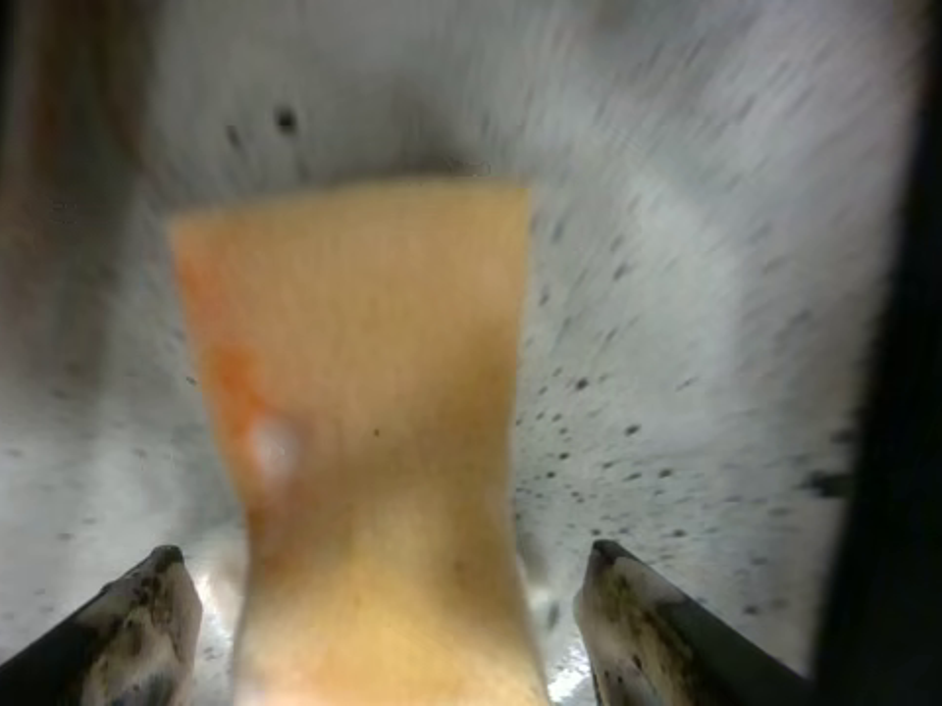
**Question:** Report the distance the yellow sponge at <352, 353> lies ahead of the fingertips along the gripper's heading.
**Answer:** 0.7 in

